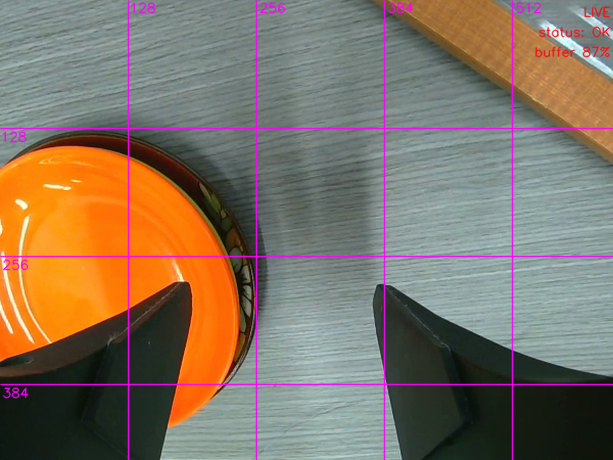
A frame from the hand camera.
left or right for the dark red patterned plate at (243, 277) Left
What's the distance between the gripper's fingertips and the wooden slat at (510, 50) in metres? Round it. ~0.13 metres
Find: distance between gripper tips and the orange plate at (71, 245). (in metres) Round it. ~0.12 metres
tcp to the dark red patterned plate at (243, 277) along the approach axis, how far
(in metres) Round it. ~0.03 metres
